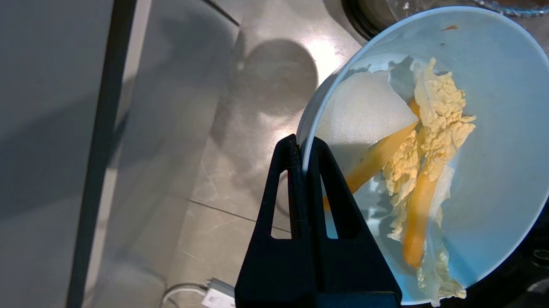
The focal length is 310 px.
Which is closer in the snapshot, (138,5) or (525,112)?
(525,112)

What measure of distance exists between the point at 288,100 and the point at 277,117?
40 millimetres

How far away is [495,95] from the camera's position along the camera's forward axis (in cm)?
13.2

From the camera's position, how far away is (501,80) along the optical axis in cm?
12.5

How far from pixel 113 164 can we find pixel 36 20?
0.108 meters

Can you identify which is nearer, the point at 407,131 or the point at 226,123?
the point at 407,131

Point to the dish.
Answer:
[504,142]

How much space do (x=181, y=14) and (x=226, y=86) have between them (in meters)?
0.387

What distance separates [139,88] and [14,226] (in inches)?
3.92

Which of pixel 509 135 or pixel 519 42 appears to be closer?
pixel 519 42

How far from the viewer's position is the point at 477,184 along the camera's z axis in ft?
0.486

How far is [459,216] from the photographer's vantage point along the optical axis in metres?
0.152

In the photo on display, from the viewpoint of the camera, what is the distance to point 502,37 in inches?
4.19

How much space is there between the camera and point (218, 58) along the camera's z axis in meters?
0.409

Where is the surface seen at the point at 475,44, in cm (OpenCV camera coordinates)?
(7.6, -4.2, 11.6)

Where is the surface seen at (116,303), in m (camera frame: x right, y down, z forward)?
(-0.165, 0.156, 0.314)

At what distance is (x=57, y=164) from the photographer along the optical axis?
0.130m

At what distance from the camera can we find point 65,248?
16.2 centimetres
